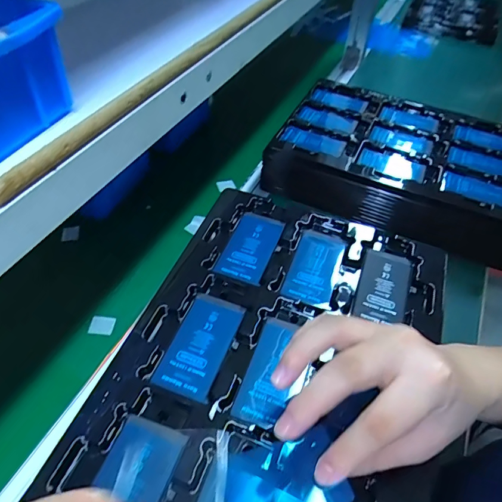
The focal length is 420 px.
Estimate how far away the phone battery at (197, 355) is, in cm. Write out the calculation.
Endpoints: (218, 299), (176, 393)
Real size ≈ 8.0 cm
Size in the image = sqrt((218 - 176)^2 + (393 - 299)^2) = 103 px
Distance from the camera = focal length * real size / size in the image = 420 * 8.0 / 103 = 32.6 cm
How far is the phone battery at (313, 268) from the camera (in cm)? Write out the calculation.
Endpoints: (326, 234), (303, 302)
Real size ≈ 6.5 cm
Size in the image = sqrt((326 - 303)^2 + (302 - 234)^2) = 72 px
Distance from the camera = focal length * real size / size in the image = 420 * 6.5 / 72 = 37.9 cm
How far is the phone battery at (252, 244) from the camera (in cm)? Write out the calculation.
Endpoints: (263, 216), (234, 279)
Real size ≈ 6.4 cm
Size in the image = sqrt((263 - 234)^2 + (279 - 216)^2) = 69 px
Distance from the camera = focal length * real size / size in the image = 420 * 6.4 / 69 = 39.0 cm
